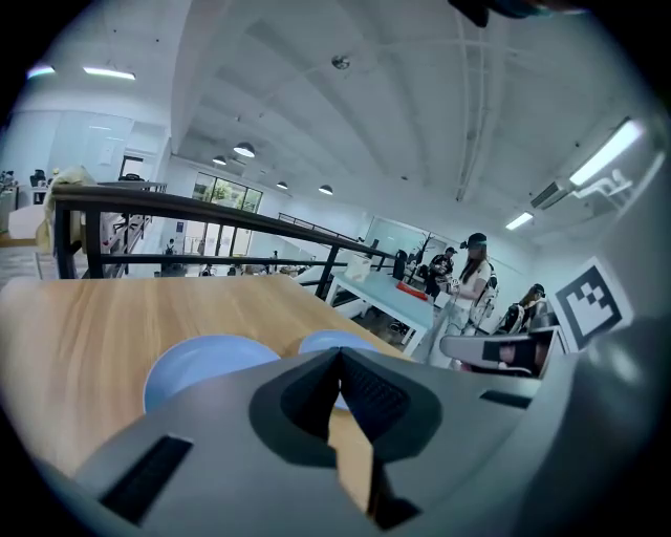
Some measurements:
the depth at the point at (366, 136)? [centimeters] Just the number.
317.2
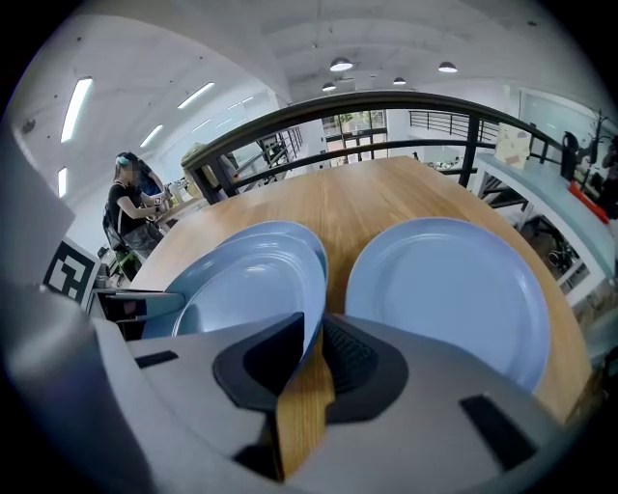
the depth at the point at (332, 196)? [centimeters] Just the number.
34.6
